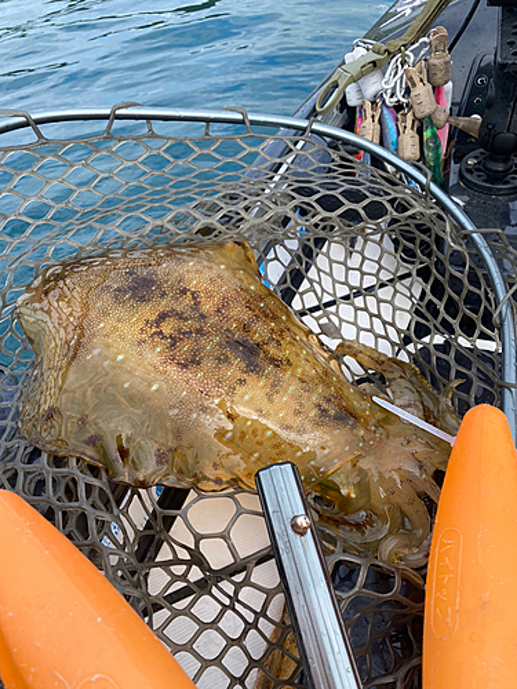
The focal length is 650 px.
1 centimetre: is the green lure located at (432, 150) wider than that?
Yes.
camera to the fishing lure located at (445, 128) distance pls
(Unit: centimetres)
~83.4 centimetres.
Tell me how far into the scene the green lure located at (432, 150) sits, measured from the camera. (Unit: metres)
~0.807 metres.
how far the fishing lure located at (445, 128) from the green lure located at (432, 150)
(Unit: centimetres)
~5.1 centimetres.
